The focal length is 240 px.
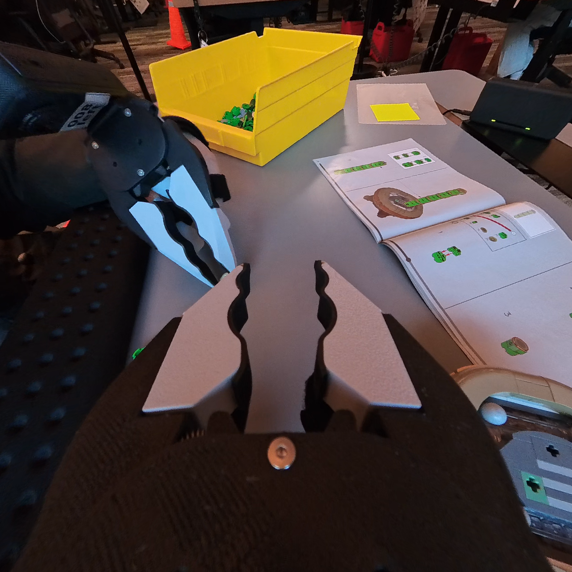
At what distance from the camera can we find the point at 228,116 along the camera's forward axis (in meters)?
0.460

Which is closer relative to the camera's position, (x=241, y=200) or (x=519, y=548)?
(x=519, y=548)

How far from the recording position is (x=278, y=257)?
0.863 ft

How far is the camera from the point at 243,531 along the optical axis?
0.132ft

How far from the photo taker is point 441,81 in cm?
55.5

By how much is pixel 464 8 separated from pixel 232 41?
97.34 inches

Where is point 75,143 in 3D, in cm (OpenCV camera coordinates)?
(-22.9, -15.5, 26.1)

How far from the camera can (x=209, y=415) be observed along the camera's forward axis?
0.065m

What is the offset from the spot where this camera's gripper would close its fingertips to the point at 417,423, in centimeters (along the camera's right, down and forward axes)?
(3.4, 4.7, -9.4)

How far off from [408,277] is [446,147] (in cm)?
29.0

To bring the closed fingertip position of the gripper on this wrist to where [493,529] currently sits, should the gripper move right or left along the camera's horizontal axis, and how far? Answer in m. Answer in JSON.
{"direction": "right", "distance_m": 0.039}

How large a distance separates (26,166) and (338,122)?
1.512 ft

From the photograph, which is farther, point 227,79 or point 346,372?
point 227,79

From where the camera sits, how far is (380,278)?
24.0cm

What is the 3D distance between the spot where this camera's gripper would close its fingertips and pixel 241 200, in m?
0.208

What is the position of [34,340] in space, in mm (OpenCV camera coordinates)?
(-203, 44, 193)

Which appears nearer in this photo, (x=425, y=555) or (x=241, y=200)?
(x=425, y=555)

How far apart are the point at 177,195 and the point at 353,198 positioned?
0.215 m

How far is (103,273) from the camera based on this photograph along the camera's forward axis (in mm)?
233

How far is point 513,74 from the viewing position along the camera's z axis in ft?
5.967

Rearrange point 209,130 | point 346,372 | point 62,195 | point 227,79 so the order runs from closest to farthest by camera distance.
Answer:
point 346,372 → point 62,195 → point 209,130 → point 227,79

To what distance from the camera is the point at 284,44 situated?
47.5 centimetres

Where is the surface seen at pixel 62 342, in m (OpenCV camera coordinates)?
(-0.179, 0.045, 0.192)

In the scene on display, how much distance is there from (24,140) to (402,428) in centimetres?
42.3

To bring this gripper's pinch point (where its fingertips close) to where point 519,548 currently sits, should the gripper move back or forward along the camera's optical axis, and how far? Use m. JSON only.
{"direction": "back", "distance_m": 0.112}

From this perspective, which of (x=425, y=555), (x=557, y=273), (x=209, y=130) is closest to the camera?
(x=425, y=555)

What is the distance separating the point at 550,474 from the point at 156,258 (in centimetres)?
32.9
